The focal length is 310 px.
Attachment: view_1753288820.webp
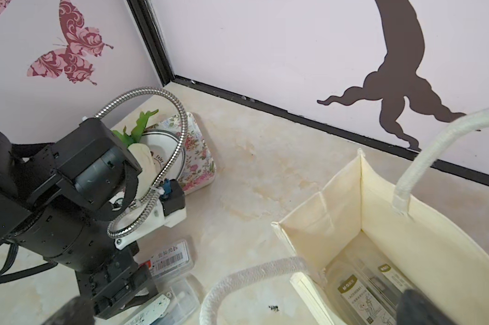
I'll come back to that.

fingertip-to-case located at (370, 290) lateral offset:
right: 0.134m
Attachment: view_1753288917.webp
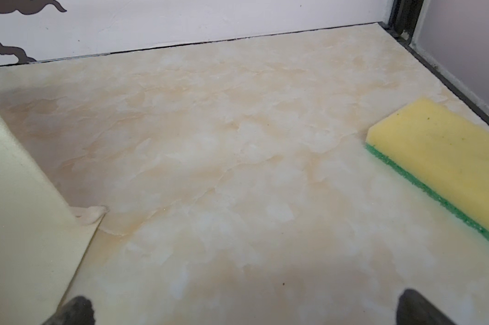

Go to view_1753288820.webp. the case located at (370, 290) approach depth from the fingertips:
0.169m
